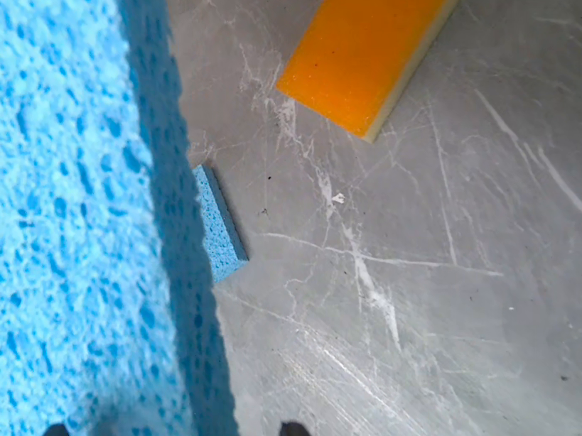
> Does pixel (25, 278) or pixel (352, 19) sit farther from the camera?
Pixel (352, 19)
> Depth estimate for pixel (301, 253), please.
Approx. 32.3 cm
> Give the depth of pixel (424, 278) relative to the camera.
Approx. 28.8 cm
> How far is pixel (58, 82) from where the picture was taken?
Approx. 7.2 cm
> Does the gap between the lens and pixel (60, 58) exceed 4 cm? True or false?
True
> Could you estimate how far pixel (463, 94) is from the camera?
Approx. 28.6 cm
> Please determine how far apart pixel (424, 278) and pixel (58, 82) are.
Approx. 24.6 cm
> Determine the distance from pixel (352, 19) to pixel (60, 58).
Approx. 25.5 cm
